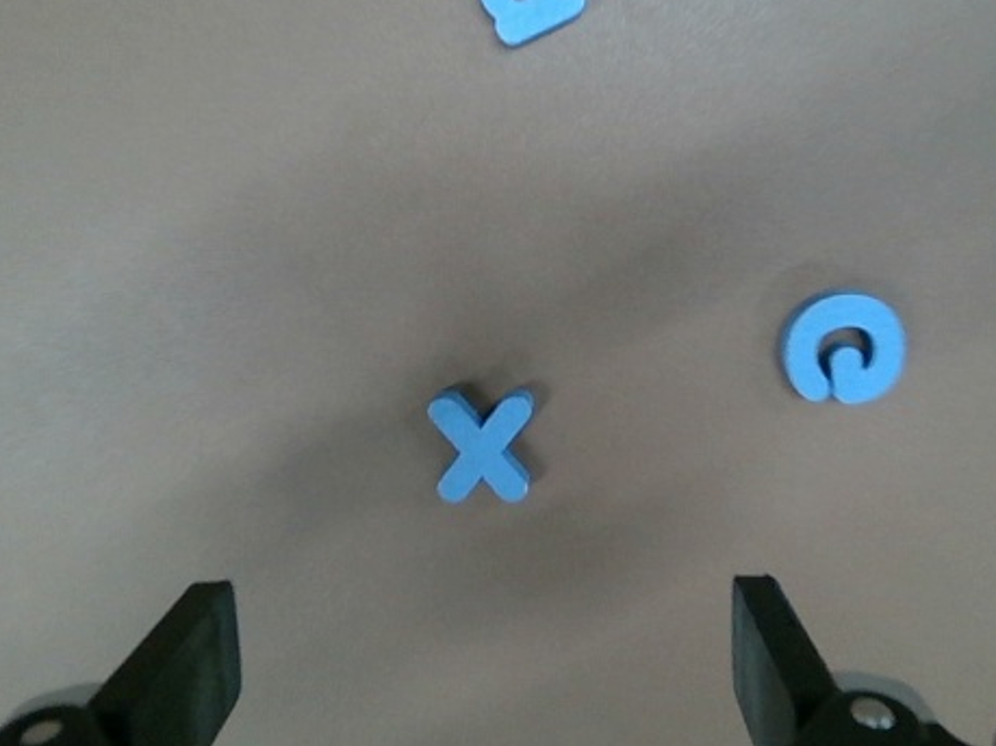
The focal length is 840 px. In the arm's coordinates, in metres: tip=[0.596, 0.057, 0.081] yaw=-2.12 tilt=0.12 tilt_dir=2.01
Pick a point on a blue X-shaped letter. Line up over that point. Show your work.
Blue X-shaped letter: pixel (487, 460)
Going straight down, the gripper lands at: (519, 440)
Offset right in the picture ≈ -0.009 m
Offset up in the picture ≈ -0.007 m
Picture right, in the arm's axes = (cos(yaw), sin(yaw)) = (cos(-2.12), sin(-2.12)) = (-0.522, -0.853)
Picture up, in the arm's axes = (-sin(yaw), cos(yaw)) = (0.853, -0.522)
Move = offset right × picture right + offset up × picture up = -0.009 × (-0.522, -0.853) + (-0.007) × (0.853, -0.522) = (-0.001, 0.011) m
New position = tip + move = (0.596, 0.057) + (-0.001, 0.011) = (0.595, 0.068) m
Distance to move = √((-0.001)² + 0.011²) = 0.011 m
Lined up to begin with (within 0.02 m)? 0.011 < 0.02, so yes
